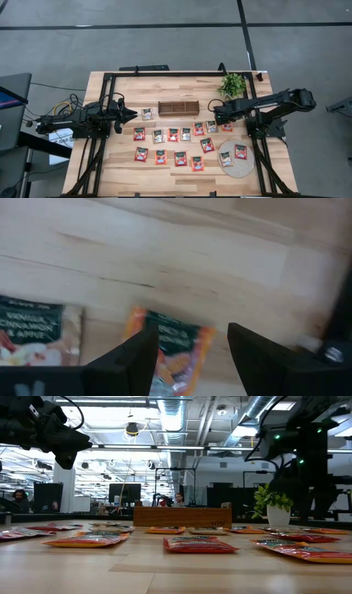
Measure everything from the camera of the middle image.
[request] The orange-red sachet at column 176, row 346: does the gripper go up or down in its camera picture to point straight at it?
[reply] down
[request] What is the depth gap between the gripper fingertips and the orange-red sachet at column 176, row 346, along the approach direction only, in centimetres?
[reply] 2.0
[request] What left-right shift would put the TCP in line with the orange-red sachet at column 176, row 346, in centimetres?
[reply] left by 1.1
